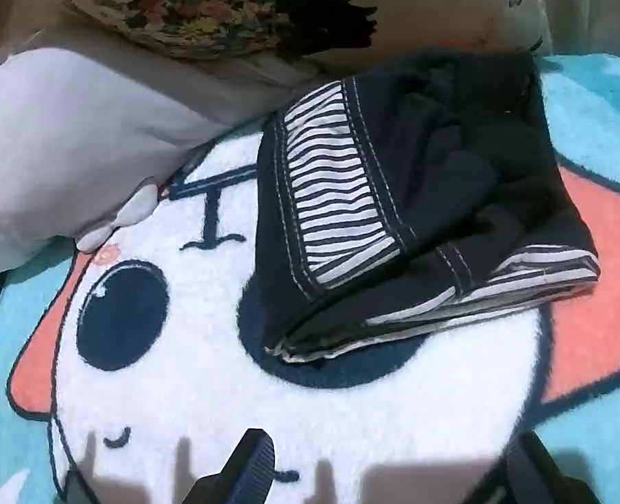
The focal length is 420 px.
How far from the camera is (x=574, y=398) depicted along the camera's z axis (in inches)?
5.43

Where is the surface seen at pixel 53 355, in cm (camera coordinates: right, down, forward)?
(-21.5, 7.2, 29.3)

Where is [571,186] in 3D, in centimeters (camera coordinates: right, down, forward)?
(13.9, -4.1, 19.6)

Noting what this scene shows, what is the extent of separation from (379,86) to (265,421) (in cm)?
16.8

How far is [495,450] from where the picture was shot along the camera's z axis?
0.457 feet

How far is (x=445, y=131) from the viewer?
0.612 feet

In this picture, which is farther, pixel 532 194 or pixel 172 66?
pixel 172 66

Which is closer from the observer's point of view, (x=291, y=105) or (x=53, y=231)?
(x=291, y=105)

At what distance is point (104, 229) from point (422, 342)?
0.292m

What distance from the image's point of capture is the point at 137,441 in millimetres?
211

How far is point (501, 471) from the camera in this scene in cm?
13.3

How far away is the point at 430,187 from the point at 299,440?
0.125m

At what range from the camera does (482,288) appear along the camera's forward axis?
0.162 meters

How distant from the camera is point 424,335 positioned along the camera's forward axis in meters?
0.182

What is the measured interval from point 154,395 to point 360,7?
26.2 centimetres

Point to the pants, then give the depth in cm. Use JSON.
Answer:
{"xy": [416, 196], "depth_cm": 17.2}

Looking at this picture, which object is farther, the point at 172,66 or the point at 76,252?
the point at 76,252

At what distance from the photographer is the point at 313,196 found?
0.617ft
